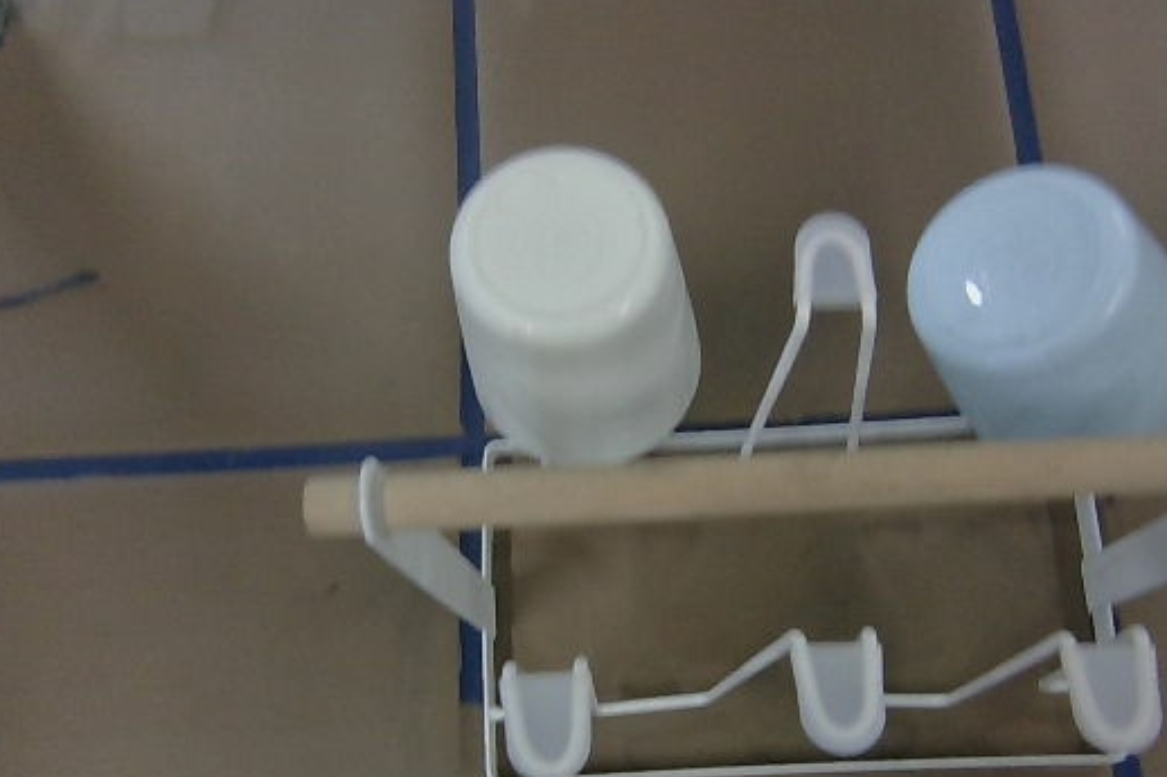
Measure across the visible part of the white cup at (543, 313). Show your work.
Real size ≈ 6.0 cm
Opposite edges: (463, 331), (685, 282)
Size in pixels = √((685 − 463)² + (331 − 282)²) = 227 px
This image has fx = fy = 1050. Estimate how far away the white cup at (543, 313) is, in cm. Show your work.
Depth = focal length × real size ÷ size in pixels = 1050 × 6.0 ÷ 227 = 27.8 cm
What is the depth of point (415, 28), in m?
0.472
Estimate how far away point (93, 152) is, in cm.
46.7
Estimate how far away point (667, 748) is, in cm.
39.3
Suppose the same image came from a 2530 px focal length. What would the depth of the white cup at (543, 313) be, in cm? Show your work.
Depth = focal length × real size ÷ size in pixels = 2530 × 6.0 ÷ 227 = 66.9 cm
